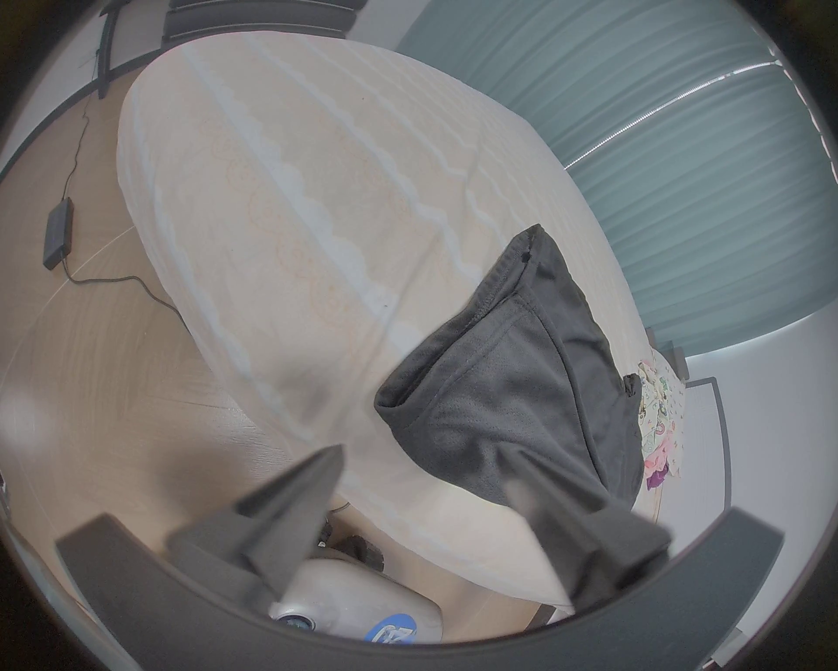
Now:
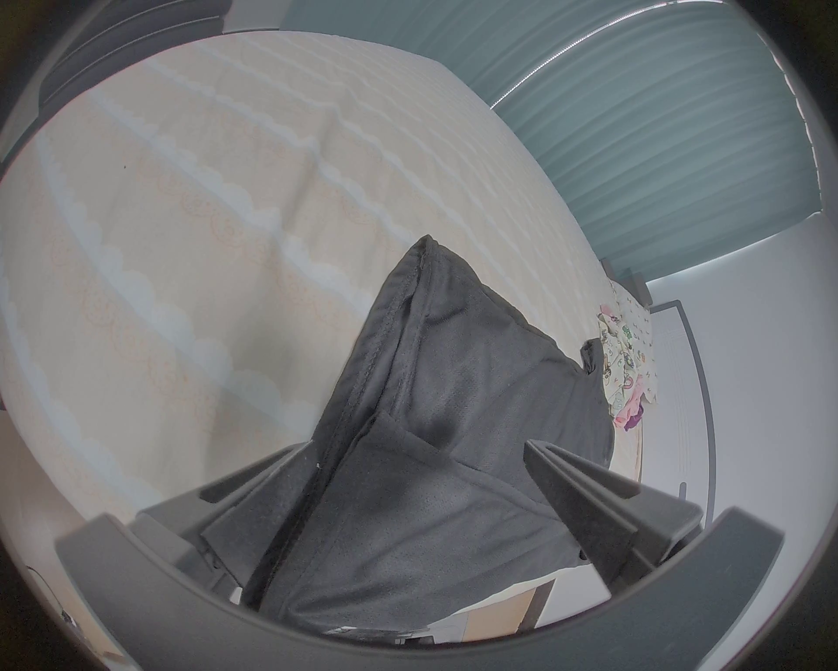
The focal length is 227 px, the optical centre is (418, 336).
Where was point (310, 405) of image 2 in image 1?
[476, 272]
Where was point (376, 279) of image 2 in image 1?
[508, 235]
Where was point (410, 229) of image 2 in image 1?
[523, 221]
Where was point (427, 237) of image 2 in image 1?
[537, 225]
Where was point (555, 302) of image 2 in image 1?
[607, 324]
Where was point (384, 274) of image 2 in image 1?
[512, 235]
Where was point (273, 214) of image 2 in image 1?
[458, 174]
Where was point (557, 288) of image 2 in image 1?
[609, 317]
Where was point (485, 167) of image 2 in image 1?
[562, 209]
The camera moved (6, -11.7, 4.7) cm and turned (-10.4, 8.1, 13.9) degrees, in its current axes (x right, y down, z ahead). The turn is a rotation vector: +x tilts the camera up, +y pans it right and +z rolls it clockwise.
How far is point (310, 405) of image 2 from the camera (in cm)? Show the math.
In image 1: (476, 272)
Lens distortion: too large to triangulate
Depth ≈ 10.7 cm
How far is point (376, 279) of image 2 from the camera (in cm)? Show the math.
In image 1: (508, 235)
Lens distortion: too large to triangulate
Depth ≈ 15.0 cm
